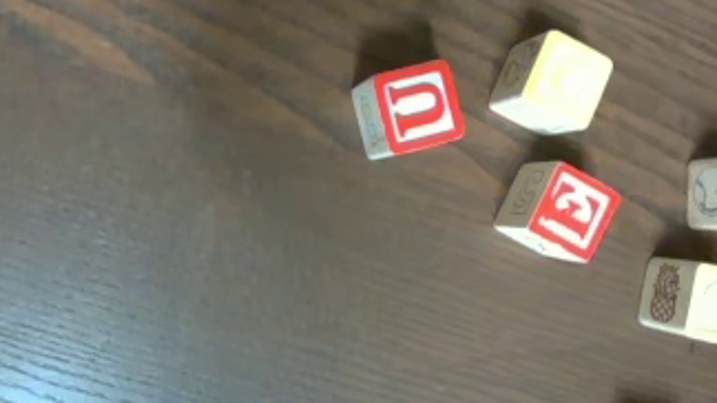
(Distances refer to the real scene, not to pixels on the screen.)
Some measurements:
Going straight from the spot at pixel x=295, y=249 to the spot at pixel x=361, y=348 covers 4.9 cm.
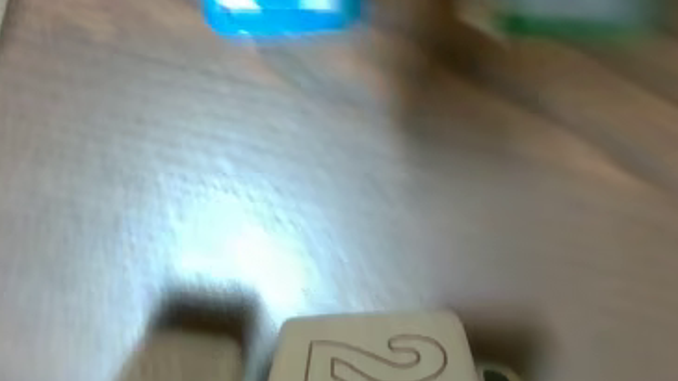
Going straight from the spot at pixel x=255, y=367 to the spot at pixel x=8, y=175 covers 8.8 cm.
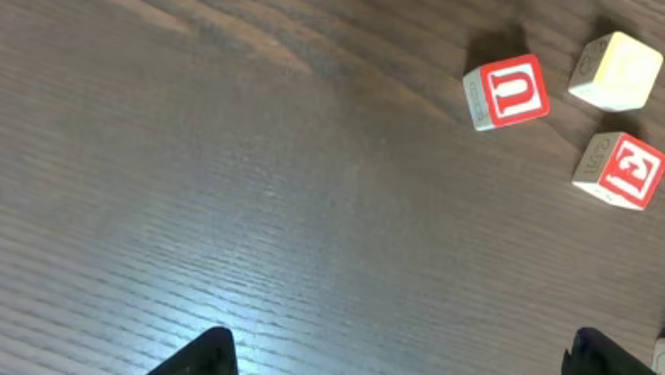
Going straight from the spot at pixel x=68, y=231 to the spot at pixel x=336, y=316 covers 13.6 cm.
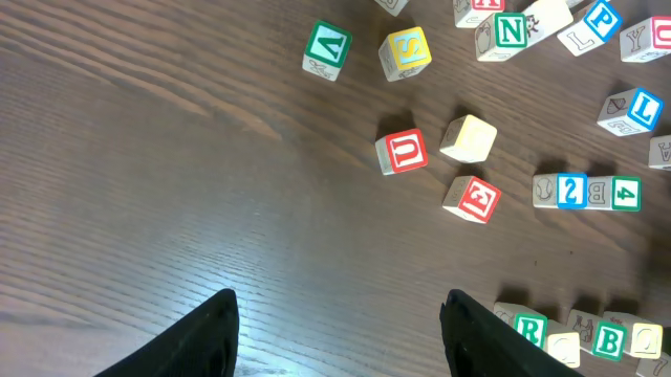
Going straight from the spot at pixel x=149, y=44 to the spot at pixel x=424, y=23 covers 23.3 cm.
